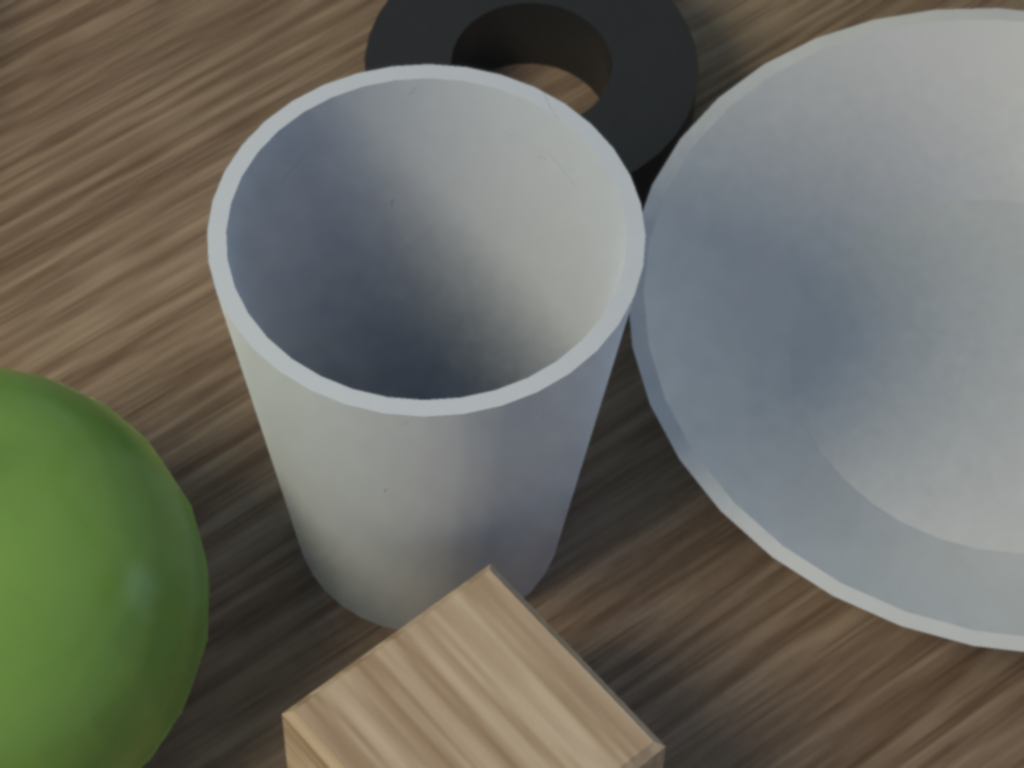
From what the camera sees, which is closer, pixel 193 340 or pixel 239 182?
pixel 239 182

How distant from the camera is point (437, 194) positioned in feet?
1.625

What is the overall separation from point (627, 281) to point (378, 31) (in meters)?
0.138

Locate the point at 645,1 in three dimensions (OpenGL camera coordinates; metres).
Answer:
(0.027, 0.077, -0.576)

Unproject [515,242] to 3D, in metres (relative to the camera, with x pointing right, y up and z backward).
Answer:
(0.001, 0.025, -0.498)

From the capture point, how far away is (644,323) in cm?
52.5

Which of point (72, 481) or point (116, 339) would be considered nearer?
point (72, 481)

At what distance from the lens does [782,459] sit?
528 mm

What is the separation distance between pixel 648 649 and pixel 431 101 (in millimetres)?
109

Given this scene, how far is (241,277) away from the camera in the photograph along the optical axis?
18.40 inches

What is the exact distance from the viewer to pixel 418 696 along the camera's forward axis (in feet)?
1.511

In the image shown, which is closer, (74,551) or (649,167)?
(74,551)

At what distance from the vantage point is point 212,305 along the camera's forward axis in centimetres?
55.6

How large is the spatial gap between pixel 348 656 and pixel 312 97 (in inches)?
4.14

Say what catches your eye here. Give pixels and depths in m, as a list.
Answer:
- cup [426, 298]: 0.516 m

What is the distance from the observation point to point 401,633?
1.532 ft

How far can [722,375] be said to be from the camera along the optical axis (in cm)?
53.4

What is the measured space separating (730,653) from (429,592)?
0.189 feet
